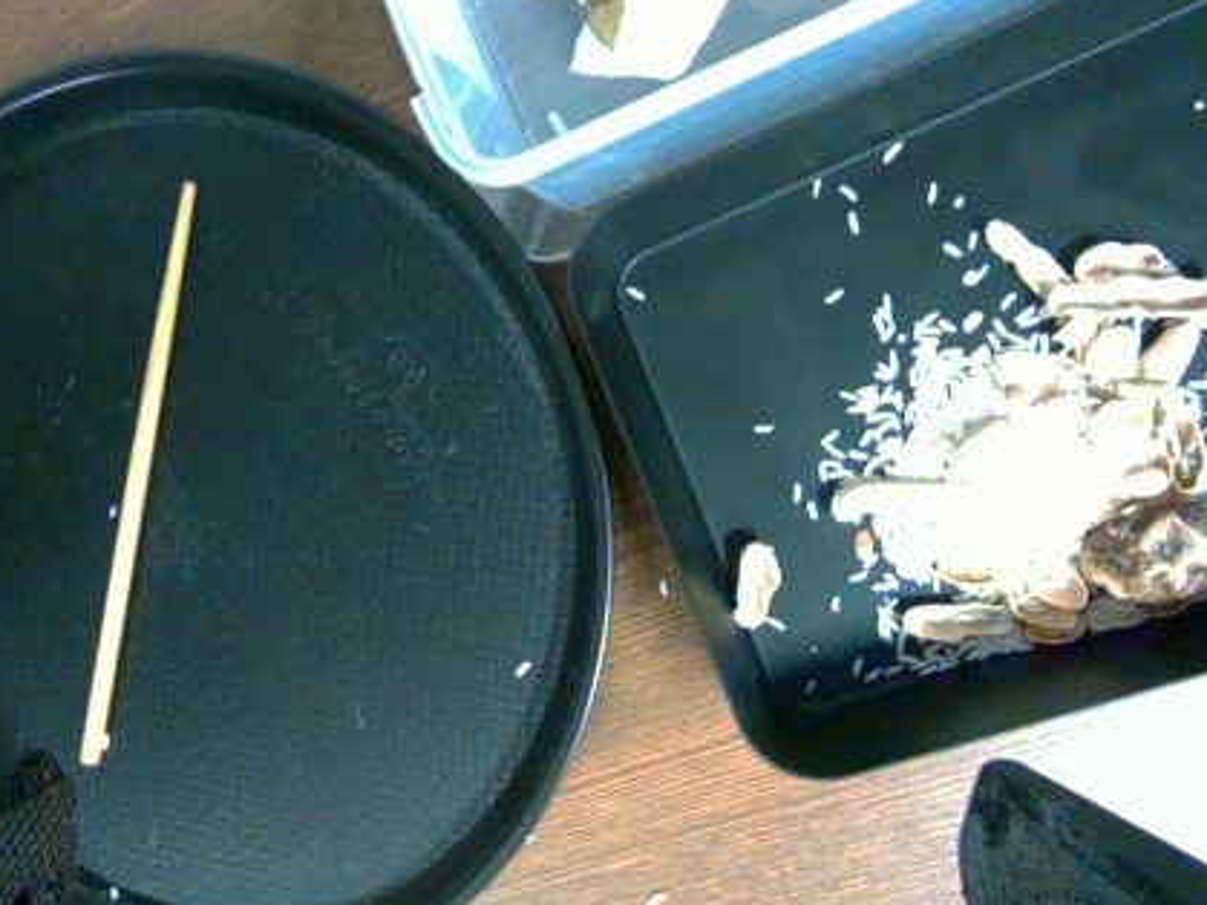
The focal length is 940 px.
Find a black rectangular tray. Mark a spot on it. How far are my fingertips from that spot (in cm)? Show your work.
Where the fingertips would meet: pixel (511, 805), depth ~ 9.5 cm
Black rectangular tray: pixel (1159, 116), depth ~ 28.3 cm
Ahead = object depth - fingertip depth = 28.3 - 9.5 = 18.8 cm
Right of the fingertips ~ 19.7 cm
Down from the fingertips ~ -14.0 cm
Total distance = sqrt(ahead**2 + right**2 + down**2) = sqrt(18.8**2 + 19.7**2 + (-14.0)**2) = 30.6 cm
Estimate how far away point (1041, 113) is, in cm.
29.1
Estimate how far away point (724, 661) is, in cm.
30.8
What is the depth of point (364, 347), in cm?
34.9
